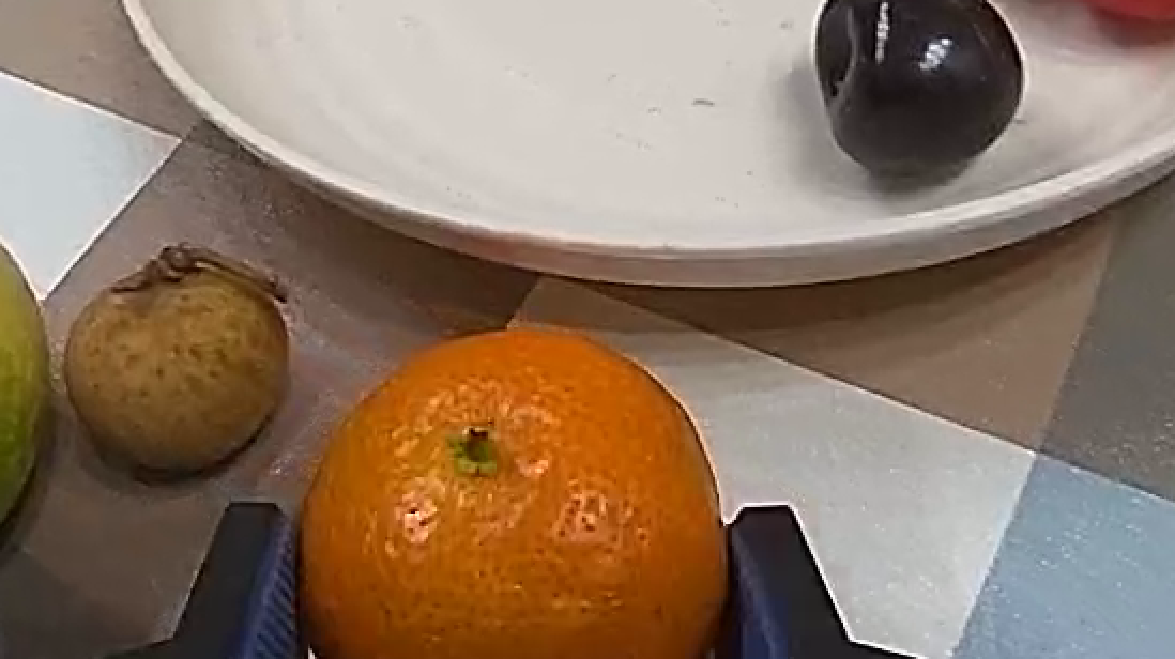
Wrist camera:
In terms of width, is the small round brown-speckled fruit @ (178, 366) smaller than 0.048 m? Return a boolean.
True
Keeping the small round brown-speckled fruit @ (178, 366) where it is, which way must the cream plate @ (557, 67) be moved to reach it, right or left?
left
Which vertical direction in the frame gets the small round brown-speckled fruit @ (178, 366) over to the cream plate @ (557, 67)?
up
